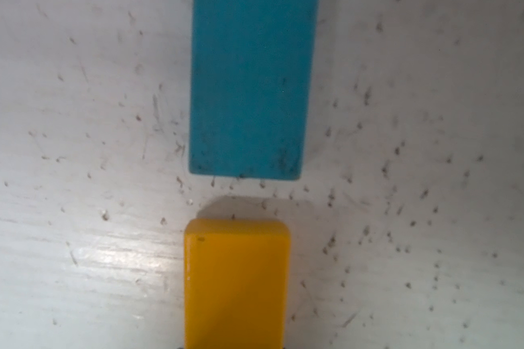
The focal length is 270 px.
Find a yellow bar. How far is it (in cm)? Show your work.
Position in the image: (235, 288)
Edge pixels: (184, 335), (283, 335)
Size in the image = 283 - 184 = 99 px
True size ~ 2.8 cm
Depth = focal length * true size / size in the image = 270 * 2.8 / 99 = 7.6 cm
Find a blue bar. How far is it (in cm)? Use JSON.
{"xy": [250, 75], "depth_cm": 6.6}
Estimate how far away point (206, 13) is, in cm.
6.4
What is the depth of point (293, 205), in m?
0.086
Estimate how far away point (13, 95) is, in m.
0.082
